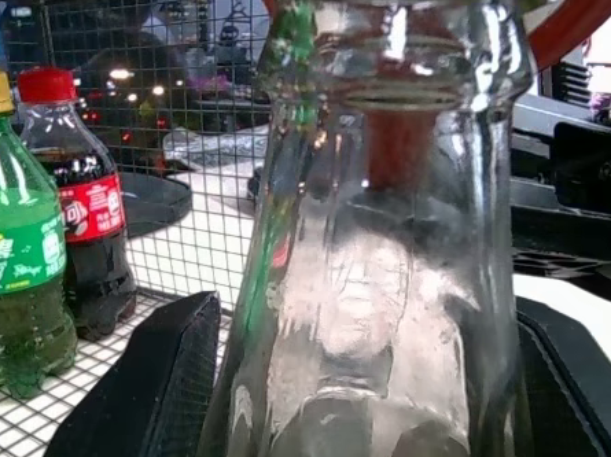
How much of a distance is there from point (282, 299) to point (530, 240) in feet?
0.260

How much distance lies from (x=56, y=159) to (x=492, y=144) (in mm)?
274

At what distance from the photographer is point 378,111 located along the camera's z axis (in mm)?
68

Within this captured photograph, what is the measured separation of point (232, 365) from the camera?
0.072 m

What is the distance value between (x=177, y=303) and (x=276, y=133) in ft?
0.106

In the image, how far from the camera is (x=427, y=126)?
0.069m

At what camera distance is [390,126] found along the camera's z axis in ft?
0.226

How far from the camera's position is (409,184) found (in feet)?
0.232

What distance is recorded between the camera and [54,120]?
0.296m

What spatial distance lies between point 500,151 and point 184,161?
2.118 feet

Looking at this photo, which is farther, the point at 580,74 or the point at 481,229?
the point at 580,74

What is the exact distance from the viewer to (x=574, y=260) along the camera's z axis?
0.445 ft

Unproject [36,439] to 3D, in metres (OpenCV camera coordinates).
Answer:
(-0.124, 0.097, 0.240)

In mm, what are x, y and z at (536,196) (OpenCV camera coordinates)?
(53, -7, 125)

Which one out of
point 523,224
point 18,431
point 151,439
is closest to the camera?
point 151,439

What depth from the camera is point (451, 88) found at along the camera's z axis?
0.220 feet

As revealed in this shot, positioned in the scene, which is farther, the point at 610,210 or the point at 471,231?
the point at 610,210

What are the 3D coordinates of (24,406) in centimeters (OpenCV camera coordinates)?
(-14.1, 8.9, 26.3)

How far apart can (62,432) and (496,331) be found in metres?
0.055

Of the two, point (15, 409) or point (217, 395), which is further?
point (15, 409)

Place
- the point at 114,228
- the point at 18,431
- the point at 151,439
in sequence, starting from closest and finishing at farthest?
the point at 151,439
the point at 18,431
the point at 114,228

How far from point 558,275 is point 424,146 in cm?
10.9

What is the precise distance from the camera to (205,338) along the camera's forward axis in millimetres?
87
